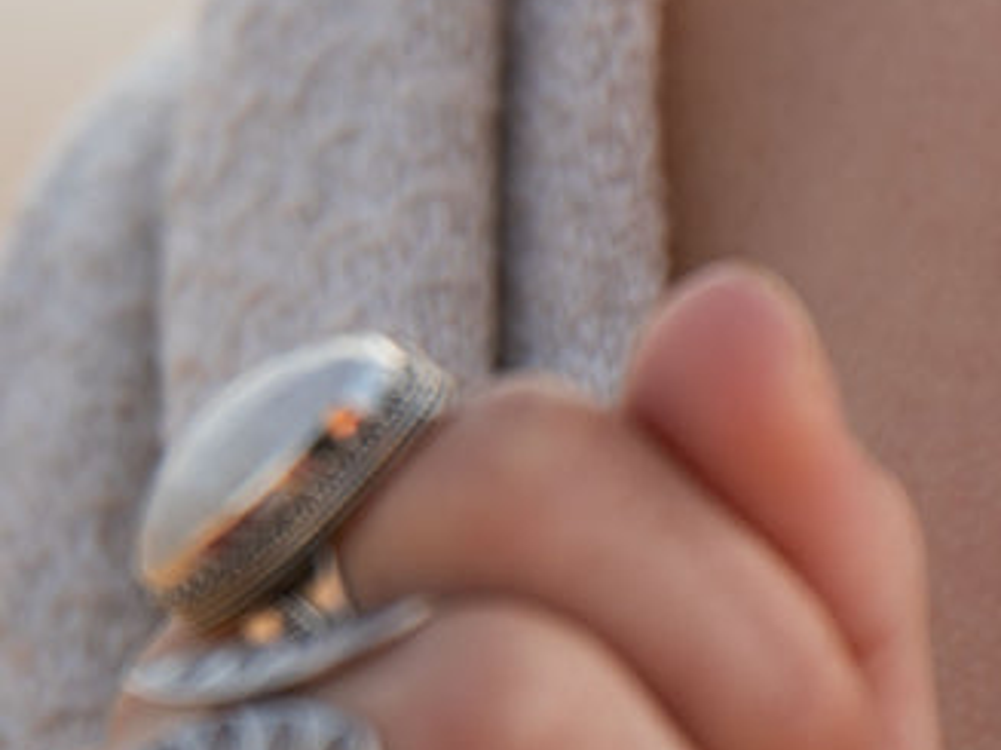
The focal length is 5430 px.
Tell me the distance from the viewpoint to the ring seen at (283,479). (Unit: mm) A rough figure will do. Around 400 mm
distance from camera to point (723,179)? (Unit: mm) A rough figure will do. Around 633 mm
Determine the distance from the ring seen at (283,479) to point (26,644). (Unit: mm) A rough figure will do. Around 235 mm
